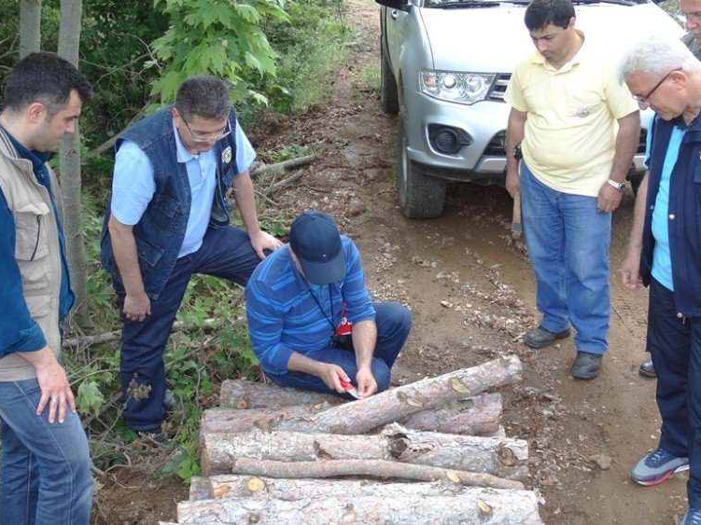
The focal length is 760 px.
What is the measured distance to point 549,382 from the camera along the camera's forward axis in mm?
4451

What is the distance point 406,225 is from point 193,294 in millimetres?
1798

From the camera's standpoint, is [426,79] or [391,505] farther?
[426,79]

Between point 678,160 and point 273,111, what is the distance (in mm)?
6003

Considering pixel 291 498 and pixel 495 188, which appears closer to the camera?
pixel 291 498

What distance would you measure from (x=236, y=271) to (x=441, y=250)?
212cm

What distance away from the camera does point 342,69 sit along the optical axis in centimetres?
1053

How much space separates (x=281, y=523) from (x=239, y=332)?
215cm

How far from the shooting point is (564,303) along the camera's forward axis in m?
4.63

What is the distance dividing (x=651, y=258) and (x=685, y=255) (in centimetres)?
32

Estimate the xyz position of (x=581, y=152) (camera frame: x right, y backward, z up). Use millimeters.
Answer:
(1223, -4010, 582)

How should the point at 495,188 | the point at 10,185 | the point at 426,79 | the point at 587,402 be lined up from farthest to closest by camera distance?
the point at 495,188 > the point at 426,79 > the point at 587,402 > the point at 10,185

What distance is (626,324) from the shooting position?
495 centimetres

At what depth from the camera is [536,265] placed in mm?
4493

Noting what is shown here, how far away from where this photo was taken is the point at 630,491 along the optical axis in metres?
3.70

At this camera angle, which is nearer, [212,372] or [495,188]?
[212,372]

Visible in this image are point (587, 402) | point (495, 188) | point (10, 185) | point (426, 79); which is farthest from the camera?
point (495, 188)

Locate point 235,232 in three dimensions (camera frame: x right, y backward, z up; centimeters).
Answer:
(-63, -418, 17)

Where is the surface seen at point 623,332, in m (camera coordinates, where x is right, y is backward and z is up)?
(1.75, -4.87, -0.45)

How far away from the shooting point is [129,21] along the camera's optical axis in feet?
23.3

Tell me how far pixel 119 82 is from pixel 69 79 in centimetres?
479

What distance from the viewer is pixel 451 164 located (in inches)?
205

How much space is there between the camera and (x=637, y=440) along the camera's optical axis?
4.03 m
